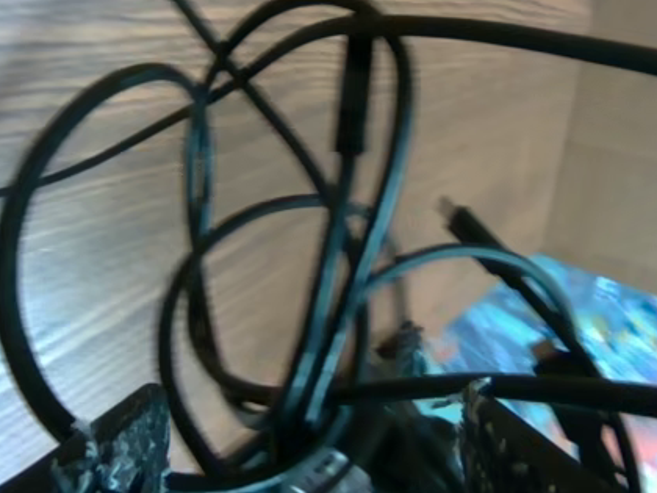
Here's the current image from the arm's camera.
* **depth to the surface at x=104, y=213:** 29.8 centimeters
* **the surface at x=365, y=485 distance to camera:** 42.9 centimeters
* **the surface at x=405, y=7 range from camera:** 43.0 centimeters
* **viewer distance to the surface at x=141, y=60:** 28.2 centimeters
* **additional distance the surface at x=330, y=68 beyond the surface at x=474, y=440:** 30.3 centimeters
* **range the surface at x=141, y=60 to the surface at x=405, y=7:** 24.8 centimeters
